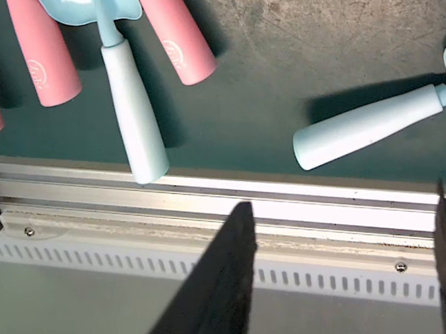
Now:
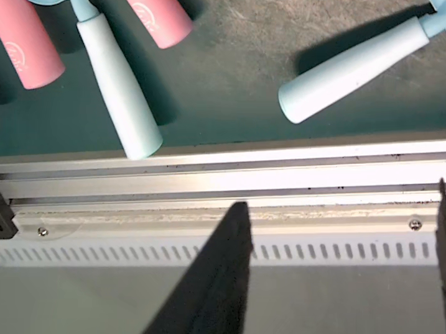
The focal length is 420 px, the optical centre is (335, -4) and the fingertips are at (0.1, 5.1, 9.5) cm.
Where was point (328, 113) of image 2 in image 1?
[337, 161]
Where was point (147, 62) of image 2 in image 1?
[163, 88]
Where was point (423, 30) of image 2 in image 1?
[439, 99]
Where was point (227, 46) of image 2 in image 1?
[245, 85]
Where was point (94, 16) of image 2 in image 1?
[119, 42]
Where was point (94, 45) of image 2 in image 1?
[115, 70]
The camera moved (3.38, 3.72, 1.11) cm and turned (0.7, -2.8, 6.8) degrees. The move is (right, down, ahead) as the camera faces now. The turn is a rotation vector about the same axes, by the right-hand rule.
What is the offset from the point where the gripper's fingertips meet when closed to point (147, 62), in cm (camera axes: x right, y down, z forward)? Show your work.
Match in image 1: (163, 88)
Lens distortion: small
Corrected for the turn = (163, 88) rotated by (-0.7, 2.8, -6.8) degrees = (198, 110)
Disparity in x = 198 - 147 = 51 px
Pixels from centre = 198 - 335 = -137 px
Depth = (focal length * move right - pixels from centre * move ahead) / disparity = (420 * 3.38 - (-137) * 1.11) / 51 = (1419.6 - (-152.07)) / 51 = 1571.67 / 51 = 30.8 cm
Right of the camera ≈ -13.9 cm
Down from the camera ≈ 4.5 cm
From the fingertips = (right, down, depth) - fingertips = (-13.9, 4.5, 30.8) - (0.1, 5.1, 9.5) = (-14.0, -0.6, 21.3) cm
Between the fingers? no
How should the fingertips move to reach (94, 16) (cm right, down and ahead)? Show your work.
Match in image 1: (119, 42)
Lens distortion: small
Corrected for the turn = (119, 42) rotated by (-0.7, 2.8, -6.8) degrees = (151, 70)
Disparity in x = 151 - 94 = 57 px
Pixels from centre = 151 - 335 = -184 px
Depth = (focal length * move right - pixels from centre * move ahead) / disparity = (420 * 3.38 - (-184) * 1.11) / 57 = (1419.6 - (-204.24)) / 57 = 1623.84 / 57 = 28.5 cm
Right of the camera = (x - centre x) * depth / focal length = (94 - 335) * 28.5 / 420 = -16.4 cm
Down from the camera = (y - centre y) * depth / focal length = (16 - (-4)) * 28.5 / 420 = 1.4 cm
From the fingertips = (right, down, depth) - fingertips = (-16.4, 1.4, 28.5) - (0.1, 5.1, 9.5) = (-16.5, -3.7, 19.0) cm
Between the fingers? no
